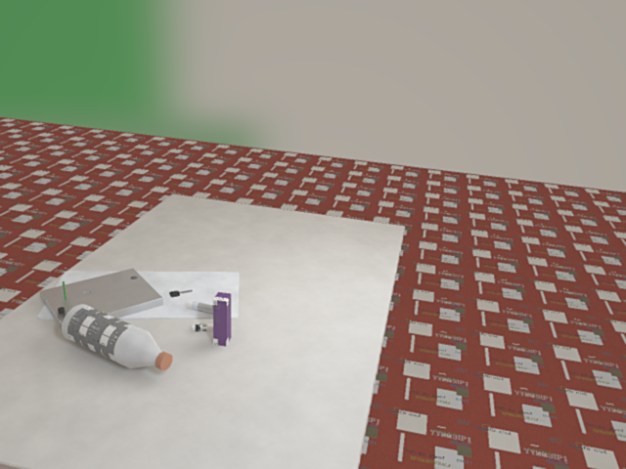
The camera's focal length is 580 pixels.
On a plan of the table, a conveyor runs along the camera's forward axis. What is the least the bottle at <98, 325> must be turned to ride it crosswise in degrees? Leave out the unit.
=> 30
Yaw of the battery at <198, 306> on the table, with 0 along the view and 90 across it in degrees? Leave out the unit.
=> 75
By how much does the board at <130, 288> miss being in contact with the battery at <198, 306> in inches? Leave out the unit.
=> 2.1
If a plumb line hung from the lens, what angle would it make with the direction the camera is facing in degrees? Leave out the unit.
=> 66
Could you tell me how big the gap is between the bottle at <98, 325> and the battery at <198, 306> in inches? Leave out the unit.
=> 6.1
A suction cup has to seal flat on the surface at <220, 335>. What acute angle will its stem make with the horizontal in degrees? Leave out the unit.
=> 0
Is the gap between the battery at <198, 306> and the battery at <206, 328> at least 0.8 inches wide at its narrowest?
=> Yes.
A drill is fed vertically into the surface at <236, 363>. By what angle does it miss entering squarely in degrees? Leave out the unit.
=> 0
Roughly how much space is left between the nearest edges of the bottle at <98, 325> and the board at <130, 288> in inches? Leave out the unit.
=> 0.4
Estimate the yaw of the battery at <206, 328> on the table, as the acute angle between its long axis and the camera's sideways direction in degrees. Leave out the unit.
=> 8
